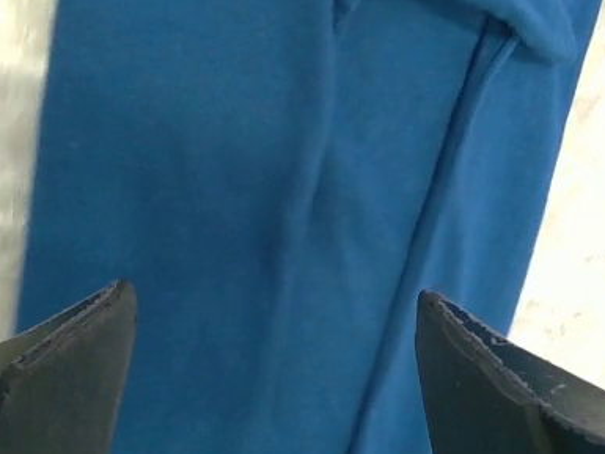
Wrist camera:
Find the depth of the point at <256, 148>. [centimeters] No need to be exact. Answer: 22 cm.
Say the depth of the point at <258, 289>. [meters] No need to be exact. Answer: 0.24 m.
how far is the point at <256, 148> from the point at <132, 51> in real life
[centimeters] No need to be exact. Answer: 5 cm.
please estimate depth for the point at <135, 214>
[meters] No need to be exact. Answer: 0.21 m.
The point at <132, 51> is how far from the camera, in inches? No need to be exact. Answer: 8 in.
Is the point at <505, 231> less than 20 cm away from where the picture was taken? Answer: No.
